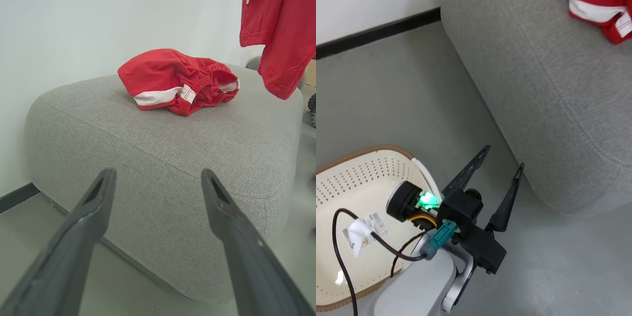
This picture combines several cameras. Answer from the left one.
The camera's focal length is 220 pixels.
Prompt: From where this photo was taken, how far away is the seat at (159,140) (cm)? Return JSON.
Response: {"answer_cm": 35}

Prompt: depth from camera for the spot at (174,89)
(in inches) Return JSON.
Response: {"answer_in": 15}

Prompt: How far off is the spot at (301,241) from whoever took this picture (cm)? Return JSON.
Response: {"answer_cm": 63}

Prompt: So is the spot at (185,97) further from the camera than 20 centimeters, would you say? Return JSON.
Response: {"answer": true}

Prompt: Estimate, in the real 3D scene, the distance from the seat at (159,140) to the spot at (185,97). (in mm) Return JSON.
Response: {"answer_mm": 96}

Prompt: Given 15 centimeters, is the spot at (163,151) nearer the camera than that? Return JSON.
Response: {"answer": false}

